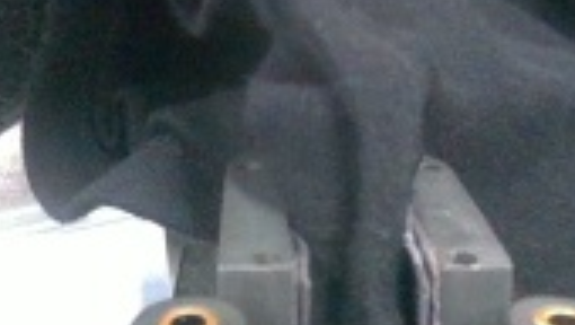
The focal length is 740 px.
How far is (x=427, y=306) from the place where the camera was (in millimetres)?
84

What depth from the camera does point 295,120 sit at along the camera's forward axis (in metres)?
0.10

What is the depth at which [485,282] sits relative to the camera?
0.08 metres

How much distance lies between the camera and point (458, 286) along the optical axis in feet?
0.26

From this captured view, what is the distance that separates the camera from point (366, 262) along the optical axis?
0.294 feet

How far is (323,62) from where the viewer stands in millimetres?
96
